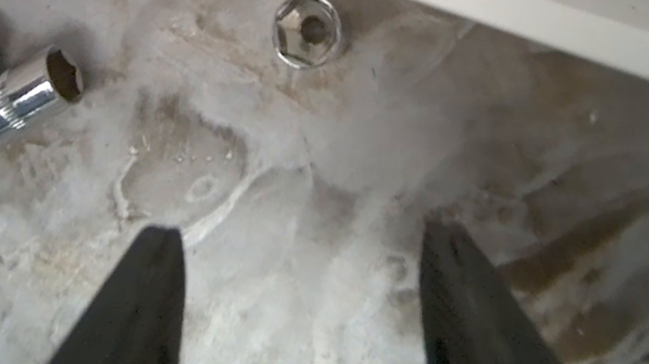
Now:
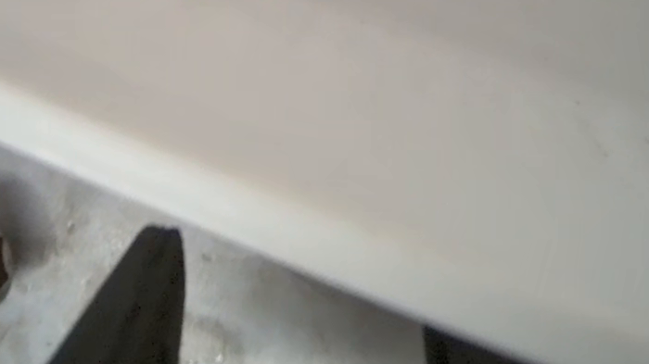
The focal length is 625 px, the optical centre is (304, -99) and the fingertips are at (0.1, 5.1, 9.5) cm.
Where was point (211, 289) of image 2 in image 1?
[224, 105]
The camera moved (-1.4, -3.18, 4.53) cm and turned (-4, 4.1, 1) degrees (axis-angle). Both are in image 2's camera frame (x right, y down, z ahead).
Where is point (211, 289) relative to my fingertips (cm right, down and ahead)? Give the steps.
Same point in image 1: (224, 105)
Lens distortion: small
With the camera's turn undone = (224, 105) rotated by (4, -4.1, -1) degrees = (183, 61)
Parallax in y = 61 - 289 = -228 px
Pixels from centre = 61 - (-99) = 160 px
Depth = (focal length * move down - pixels from centre * move ahead) / parallax = (625 * (-3.18) - 160 * 4.53) / (-228) = (-1987.5 - 724.8) / (-228) = -2712.3 / (-228) = 11.9 cm
Right of the camera ≈ -1.8 cm
Down from the camera ≈ 6.9 cm
From the fingertips = (right, down, depth) - fingertips = (-1.8, 6.9, 11.9) - (0.1, 5.1, 9.5) = (-1.9, 1.8, 2.4) cm
Between the fingers? no
